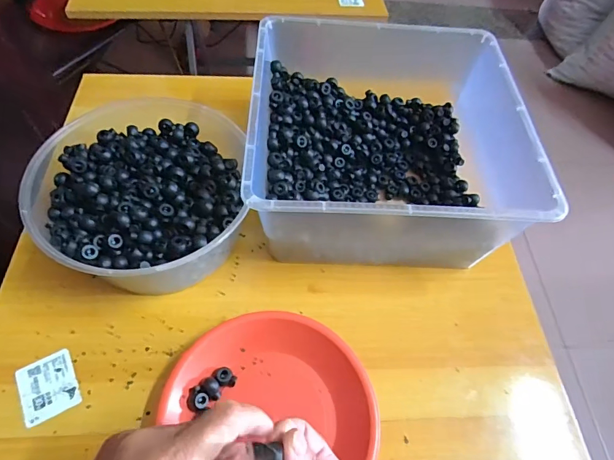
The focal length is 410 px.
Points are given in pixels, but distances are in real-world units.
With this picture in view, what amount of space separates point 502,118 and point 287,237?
28.2cm

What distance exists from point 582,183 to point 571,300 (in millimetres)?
348

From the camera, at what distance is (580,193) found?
47.49 inches

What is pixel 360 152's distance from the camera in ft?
1.794

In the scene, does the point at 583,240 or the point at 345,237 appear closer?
the point at 345,237

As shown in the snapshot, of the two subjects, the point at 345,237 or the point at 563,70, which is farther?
the point at 563,70

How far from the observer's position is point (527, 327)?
1.521ft

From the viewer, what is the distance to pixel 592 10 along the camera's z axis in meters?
1.261

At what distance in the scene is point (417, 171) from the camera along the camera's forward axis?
0.561m

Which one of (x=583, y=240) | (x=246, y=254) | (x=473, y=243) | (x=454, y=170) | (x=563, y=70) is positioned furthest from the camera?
(x=563, y=70)

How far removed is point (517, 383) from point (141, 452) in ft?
1.208

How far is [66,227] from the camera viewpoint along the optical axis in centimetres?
40.3

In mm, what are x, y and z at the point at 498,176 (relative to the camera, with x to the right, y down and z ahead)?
(222, -62, 478)

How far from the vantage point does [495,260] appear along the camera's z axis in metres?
0.502

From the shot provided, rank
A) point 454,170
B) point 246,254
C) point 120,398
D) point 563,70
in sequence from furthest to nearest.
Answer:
1. point 563,70
2. point 454,170
3. point 246,254
4. point 120,398

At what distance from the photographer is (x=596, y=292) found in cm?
115.9

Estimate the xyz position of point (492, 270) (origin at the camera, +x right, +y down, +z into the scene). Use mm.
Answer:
(223, 49, 497)

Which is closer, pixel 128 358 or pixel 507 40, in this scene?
pixel 128 358

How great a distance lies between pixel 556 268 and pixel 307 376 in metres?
1.157

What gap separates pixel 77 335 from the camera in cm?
42.8

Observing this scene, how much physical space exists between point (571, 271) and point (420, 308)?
101.7cm

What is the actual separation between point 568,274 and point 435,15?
1045 millimetres

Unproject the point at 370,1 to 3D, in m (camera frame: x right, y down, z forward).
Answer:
(0.121, -0.437, 0.788)
